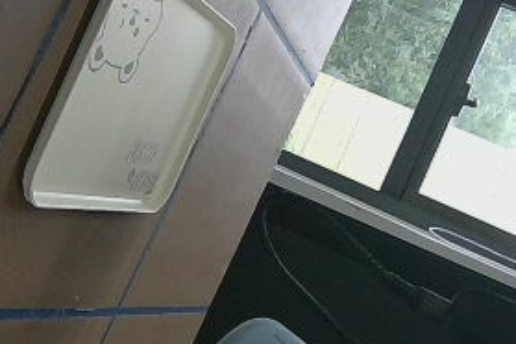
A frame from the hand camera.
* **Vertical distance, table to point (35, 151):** 0.0cm
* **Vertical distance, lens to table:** 32.5cm
